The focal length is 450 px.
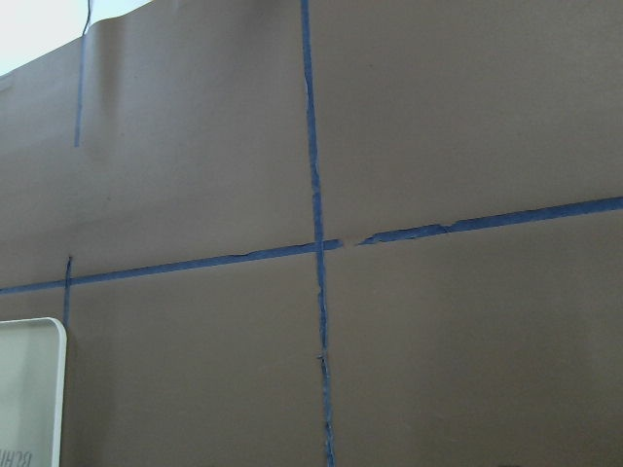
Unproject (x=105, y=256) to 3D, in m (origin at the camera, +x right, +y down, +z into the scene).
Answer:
(-0.284, 0.033, 0.616)

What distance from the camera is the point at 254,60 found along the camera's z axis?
55.4cm

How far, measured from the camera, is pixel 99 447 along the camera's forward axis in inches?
22.10

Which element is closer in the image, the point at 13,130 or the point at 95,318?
the point at 95,318

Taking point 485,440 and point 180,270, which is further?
point 180,270

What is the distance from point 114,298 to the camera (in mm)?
595

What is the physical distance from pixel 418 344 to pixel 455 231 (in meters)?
0.109

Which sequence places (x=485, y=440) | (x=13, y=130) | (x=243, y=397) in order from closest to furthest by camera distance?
1. (x=485, y=440)
2. (x=243, y=397)
3. (x=13, y=130)

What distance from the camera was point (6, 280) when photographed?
71.1 centimetres

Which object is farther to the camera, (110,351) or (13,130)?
(13,130)

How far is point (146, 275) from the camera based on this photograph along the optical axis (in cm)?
57.5

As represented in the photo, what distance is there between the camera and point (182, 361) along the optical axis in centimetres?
52.7

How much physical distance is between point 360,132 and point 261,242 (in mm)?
162

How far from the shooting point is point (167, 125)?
0.604m

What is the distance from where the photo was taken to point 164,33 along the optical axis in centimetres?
63.8

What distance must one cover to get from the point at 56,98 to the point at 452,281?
0.686m

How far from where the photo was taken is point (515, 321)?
37.6cm

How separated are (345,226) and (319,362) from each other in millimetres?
139

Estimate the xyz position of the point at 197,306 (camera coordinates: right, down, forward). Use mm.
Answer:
(-136, 88, 530)

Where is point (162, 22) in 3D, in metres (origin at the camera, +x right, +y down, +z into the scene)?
(-0.216, -0.300, 0.644)

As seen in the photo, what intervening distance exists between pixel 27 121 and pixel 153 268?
41.1cm

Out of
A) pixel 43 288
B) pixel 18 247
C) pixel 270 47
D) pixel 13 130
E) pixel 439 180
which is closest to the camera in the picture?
pixel 439 180

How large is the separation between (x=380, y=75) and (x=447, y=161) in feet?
0.401
